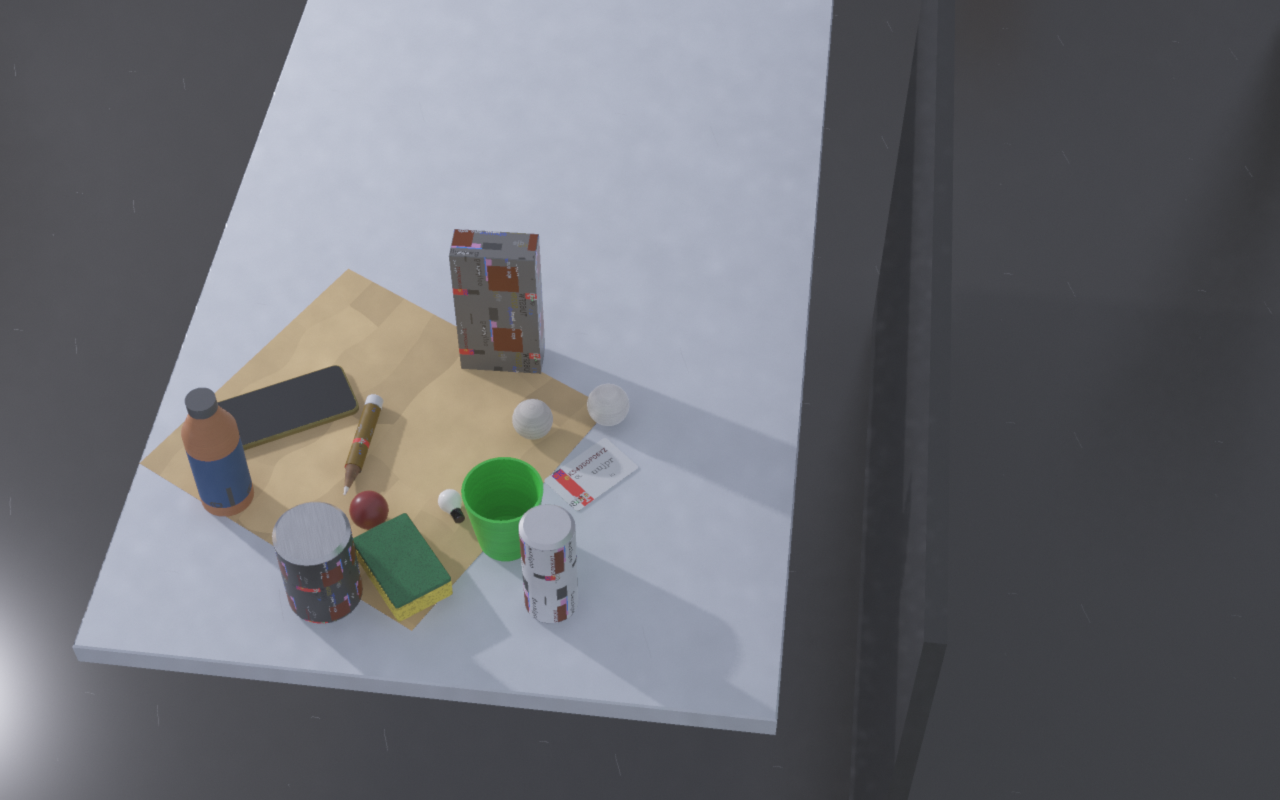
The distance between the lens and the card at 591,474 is 6.3 ft.
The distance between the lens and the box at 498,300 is 6.3 ft.
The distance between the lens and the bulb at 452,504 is 6.1 ft.
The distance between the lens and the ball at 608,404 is 6.3 ft.
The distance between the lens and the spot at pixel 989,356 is 9.4 ft.
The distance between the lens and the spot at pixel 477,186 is 7.2 ft.
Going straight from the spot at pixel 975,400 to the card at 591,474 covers 3.5 ft.
